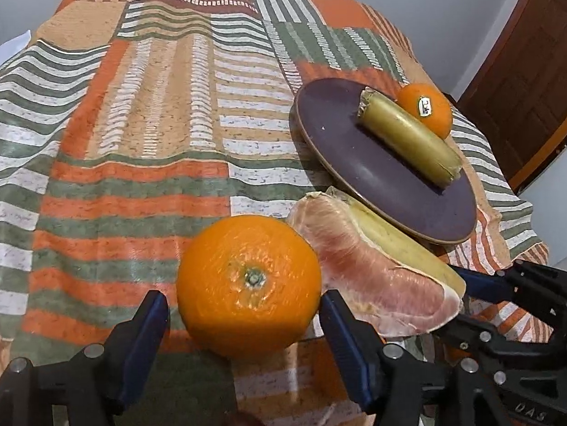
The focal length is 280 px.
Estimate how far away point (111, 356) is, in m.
0.07
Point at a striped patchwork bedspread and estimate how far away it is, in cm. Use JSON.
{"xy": [57, 193], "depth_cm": 14.0}
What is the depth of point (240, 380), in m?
0.12
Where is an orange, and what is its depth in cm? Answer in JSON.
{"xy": [248, 286], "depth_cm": 9.8}
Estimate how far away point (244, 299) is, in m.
0.10
